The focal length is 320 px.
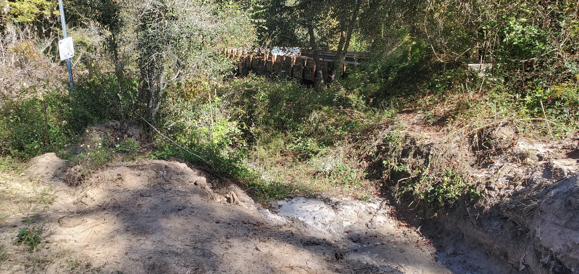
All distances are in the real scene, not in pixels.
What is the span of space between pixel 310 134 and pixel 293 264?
5294 millimetres

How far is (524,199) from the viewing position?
4508mm

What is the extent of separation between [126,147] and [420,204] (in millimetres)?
5581

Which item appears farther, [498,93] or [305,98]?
[305,98]

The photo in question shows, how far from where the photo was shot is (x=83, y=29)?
436 inches

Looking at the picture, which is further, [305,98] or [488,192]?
[305,98]

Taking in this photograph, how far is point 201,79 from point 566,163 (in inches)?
277

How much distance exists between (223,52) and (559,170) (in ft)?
25.7

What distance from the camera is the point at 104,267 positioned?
297 cm

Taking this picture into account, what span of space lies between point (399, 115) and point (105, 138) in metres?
6.47

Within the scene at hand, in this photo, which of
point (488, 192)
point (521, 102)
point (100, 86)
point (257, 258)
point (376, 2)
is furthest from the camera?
point (376, 2)

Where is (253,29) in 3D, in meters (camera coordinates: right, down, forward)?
(-1.00, -3.01, 8.84)

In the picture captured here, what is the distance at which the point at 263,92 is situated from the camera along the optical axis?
941cm

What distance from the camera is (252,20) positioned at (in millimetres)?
8055

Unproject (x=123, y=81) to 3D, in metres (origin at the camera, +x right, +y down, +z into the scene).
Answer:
(-3.73, -1.23, 7.10)

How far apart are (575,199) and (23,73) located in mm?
11542

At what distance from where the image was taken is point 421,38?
331 inches

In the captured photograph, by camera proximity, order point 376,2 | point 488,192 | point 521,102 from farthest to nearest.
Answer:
point 376,2, point 521,102, point 488,192

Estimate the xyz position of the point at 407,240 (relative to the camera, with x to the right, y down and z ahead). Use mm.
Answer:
(2072, 1808, 5547)

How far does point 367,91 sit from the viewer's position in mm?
8820

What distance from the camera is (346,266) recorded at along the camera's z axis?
13.1 ft

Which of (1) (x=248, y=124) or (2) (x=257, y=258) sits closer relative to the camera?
(2) (x=257, y=258)

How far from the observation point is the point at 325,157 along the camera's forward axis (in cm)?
764
